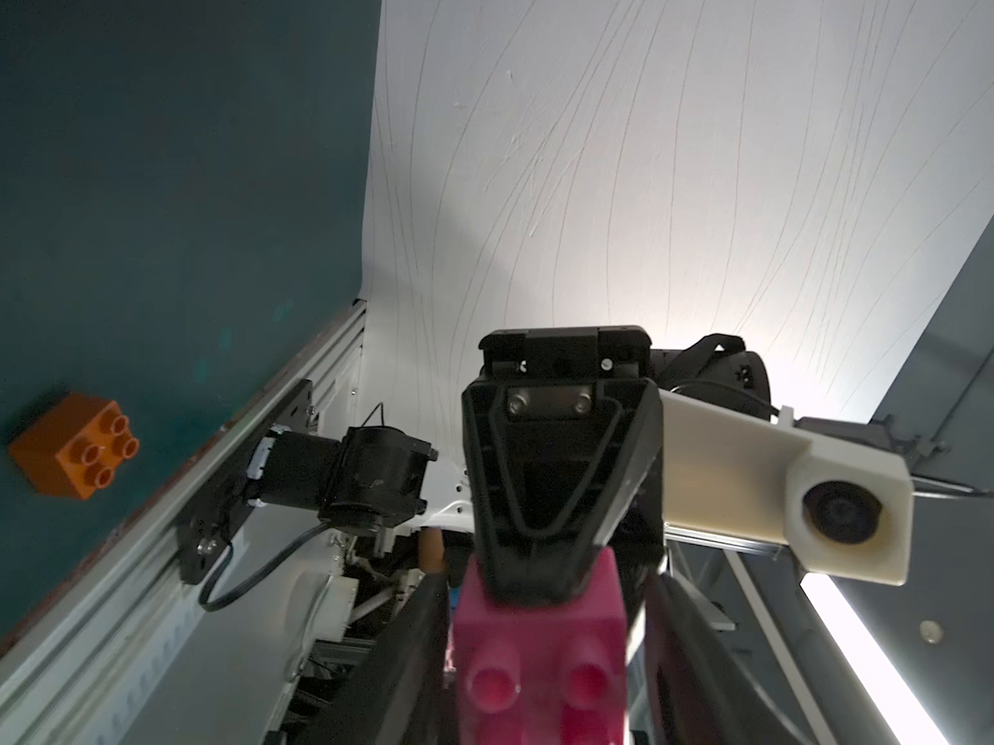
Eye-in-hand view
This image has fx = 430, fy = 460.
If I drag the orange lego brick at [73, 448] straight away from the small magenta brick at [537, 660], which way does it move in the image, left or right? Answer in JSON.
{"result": "left"}

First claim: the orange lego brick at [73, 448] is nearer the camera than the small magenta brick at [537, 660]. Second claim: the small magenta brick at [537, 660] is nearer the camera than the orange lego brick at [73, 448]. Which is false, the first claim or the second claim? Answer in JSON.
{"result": "the first claim"}

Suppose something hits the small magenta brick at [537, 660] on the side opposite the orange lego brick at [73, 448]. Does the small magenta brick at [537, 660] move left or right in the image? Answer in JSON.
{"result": "left"}

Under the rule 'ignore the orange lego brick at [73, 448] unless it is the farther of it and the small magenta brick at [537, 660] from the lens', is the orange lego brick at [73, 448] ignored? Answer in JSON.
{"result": "no"}

